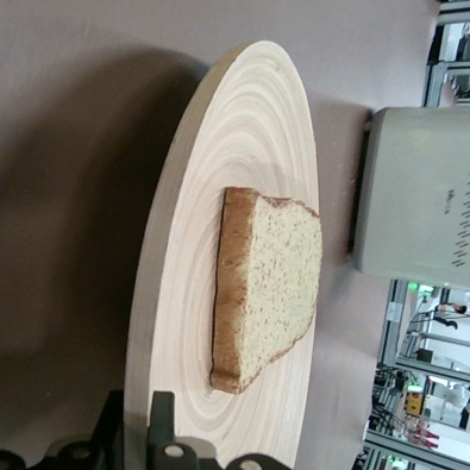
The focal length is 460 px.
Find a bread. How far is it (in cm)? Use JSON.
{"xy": [271, 239], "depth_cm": 25.3}
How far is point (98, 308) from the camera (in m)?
0.205
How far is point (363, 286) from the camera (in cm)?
84.6
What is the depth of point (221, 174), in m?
0.220
